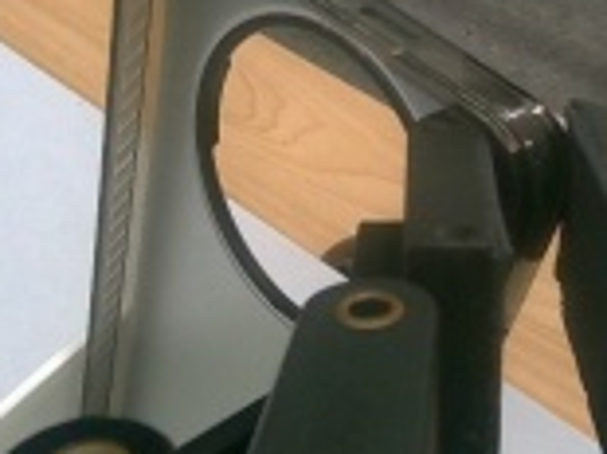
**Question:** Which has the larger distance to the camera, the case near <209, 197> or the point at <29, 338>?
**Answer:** the point at <29, 338>

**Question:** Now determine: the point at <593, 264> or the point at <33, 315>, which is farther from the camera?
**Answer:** the point at <33, 315>

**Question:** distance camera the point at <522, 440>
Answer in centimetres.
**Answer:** 28.5cm

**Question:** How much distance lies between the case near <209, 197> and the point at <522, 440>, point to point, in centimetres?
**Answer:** 17.9cm

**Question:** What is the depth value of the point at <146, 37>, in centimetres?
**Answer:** 13.5cm

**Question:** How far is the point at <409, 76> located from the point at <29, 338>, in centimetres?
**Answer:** 24.8cm

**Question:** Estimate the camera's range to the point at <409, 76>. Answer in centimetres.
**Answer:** 9.9cm

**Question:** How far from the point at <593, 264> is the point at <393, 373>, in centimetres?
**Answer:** 3.2cm

